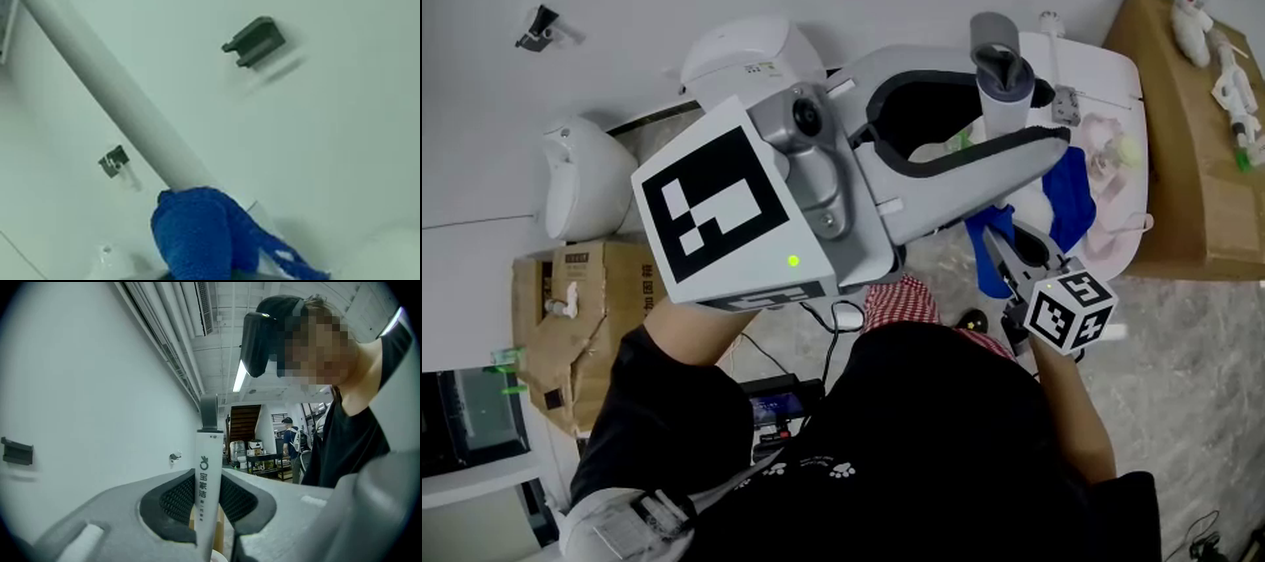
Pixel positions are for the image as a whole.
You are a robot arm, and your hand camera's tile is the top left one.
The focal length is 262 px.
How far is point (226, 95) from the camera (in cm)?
102.4
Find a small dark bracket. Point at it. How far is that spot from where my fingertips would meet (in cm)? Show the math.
Where the fingertips would meet: pixel (194, 265), depth ≈ 10.7 cm
Small dark bracket: pixel (256, 39), depth ≈ 82.2 cm
Ahead = object depth − fingertip depth = 82.2 − 10.7 = 71.5 cm
Right of the fingertips ≈ 15.6 cm
Down from the fingertips ≈ -38.8 cm
Total distance = √(ahead² + right² + down²) = √(71.5² + 15.6² + (-38.8)²) = 82.8 cm
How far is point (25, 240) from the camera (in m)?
1.87
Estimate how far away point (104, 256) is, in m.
1.66
